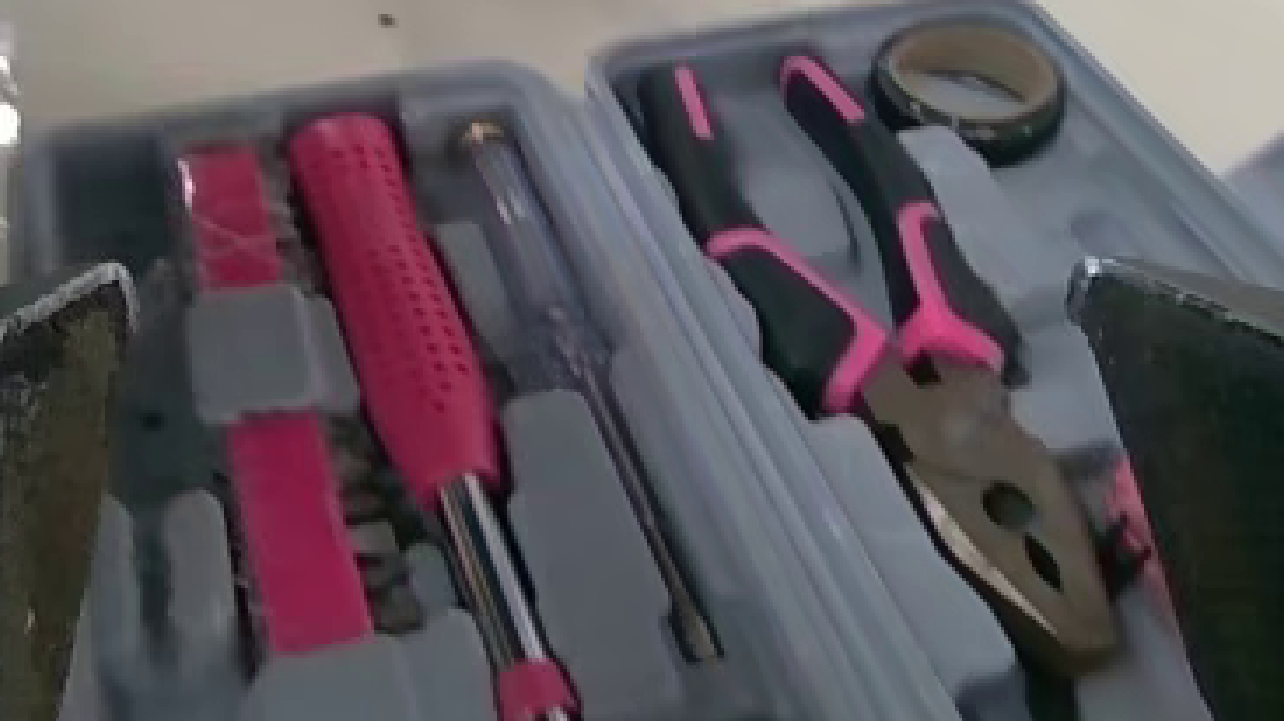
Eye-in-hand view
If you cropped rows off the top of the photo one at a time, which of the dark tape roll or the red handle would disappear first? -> the dark tape roll
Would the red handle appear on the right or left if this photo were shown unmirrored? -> left
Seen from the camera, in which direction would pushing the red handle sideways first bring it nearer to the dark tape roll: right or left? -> right
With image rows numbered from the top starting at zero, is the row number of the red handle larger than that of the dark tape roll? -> yes
